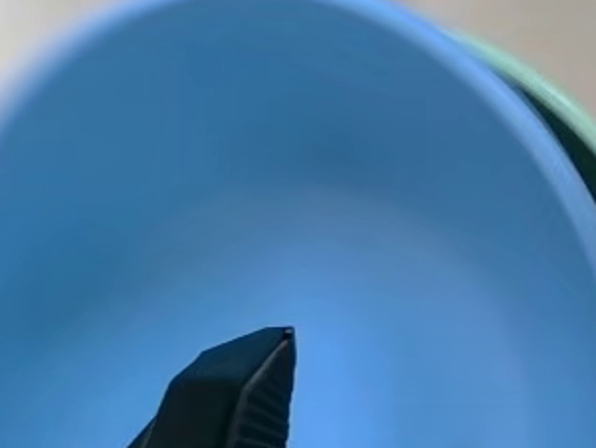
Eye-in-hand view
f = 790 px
**Question:** I'd like the distance from the camera to the spot at pixel column 173, row 262. In cm, please. Leave out the unit.
**Answer:** 14.7

**Question:** the spot at pixel column 204, row 369 further than 4 cm from cam
Return a boolean.
**Answer:** True

**Question:** How much is the distance from the spot at pixel column 173, row 262 to the spot at pixel column 432, row 238 in cm? Leave out the unit.
**Answer:** 5.1

**Question:** Distance of the spot at pixel column 397, row 290 relative to the spot at pixel column 204, row 369 in cm? Leave out the unit.
**Answer:** 5.6

**Question:** Distance of the spot at pixel column 397, row 290 from the lens in cm? Leave out the unit.
**Answer:** 13.0

